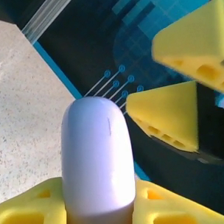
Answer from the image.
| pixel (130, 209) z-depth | 7 cm |
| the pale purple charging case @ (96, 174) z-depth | 7 cm |
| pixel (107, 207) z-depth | 7 cm |
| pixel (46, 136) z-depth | 52 cm |
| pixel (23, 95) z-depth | 56 cm |
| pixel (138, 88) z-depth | 74 cm |
